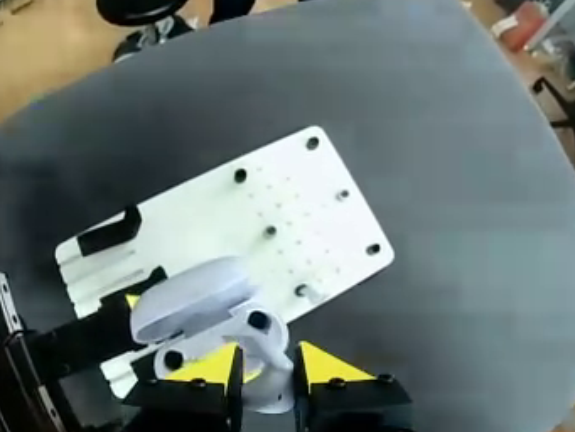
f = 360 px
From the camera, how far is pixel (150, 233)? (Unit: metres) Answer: 0.312 m
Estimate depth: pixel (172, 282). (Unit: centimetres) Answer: 11.1 cm
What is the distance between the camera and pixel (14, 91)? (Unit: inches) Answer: 43.8 in
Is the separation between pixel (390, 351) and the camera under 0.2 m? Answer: No
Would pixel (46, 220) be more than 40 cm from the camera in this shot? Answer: No
